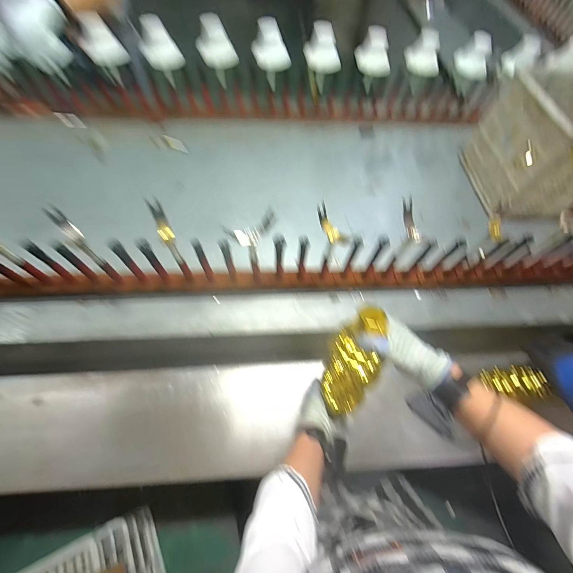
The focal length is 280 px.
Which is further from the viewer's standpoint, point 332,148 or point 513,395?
point 332,148

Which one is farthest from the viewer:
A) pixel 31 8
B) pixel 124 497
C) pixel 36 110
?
pixel 124 497

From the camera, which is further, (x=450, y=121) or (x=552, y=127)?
(x=450, y=121)

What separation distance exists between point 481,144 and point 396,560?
3.294 feet

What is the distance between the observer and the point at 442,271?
27.07 inches

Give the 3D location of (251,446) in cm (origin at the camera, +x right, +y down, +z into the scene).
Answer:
(-8.5, 38.6, 68.4)

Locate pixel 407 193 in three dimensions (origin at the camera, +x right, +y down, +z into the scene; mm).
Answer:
(363, -279, 850)

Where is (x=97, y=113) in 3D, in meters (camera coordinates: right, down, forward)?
(-0.626, -0.576, 0.940)

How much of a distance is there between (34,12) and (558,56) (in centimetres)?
147.3

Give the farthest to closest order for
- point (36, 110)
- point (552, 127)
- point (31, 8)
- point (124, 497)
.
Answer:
point (124, 497), point (36, 110), point (31, 8), point (552, 127)

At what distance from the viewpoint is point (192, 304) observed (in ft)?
2.123

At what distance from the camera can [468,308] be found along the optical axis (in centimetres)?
70.3

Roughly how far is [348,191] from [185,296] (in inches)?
21.90

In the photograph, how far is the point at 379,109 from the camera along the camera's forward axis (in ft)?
3.187

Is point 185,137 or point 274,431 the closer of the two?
point 274,431

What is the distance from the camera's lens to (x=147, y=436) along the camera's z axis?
2.265 feet

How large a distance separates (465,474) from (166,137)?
1728 millimetres

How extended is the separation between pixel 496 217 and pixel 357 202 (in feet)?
1.203

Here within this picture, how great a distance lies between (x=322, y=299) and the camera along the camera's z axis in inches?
26.75

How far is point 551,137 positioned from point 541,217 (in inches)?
8.45

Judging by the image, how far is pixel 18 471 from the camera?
0.653 metres

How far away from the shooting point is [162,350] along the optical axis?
0.726m

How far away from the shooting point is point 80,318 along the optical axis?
2.039 feet
